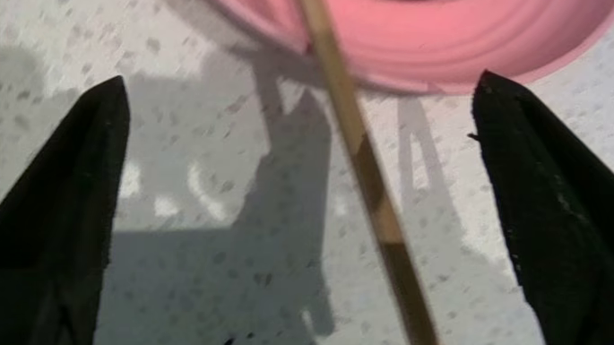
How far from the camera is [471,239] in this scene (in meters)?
0.196

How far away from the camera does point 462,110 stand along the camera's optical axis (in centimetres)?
20.3

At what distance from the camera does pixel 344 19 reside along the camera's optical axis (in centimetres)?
18.1

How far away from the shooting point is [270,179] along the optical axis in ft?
0.566

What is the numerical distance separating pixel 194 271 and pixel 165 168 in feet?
0.098

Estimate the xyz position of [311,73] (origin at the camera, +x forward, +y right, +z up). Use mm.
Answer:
(182, 1, 31)

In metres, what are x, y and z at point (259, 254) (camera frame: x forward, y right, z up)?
(0.168, -0.014, -0.023)

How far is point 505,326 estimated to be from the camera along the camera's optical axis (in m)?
0.196

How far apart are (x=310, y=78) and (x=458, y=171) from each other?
0.059m

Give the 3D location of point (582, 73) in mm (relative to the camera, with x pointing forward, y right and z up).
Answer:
(226, 102, 38)

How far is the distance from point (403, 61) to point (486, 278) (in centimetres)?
7.4

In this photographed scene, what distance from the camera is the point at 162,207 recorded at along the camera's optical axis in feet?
0.522

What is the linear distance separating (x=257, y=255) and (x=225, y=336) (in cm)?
2.4

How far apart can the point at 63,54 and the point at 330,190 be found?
87 mm

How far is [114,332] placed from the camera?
150 millimetres

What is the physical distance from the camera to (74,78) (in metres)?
0.154

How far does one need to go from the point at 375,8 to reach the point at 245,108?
0.055 meters

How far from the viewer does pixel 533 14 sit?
202 mm
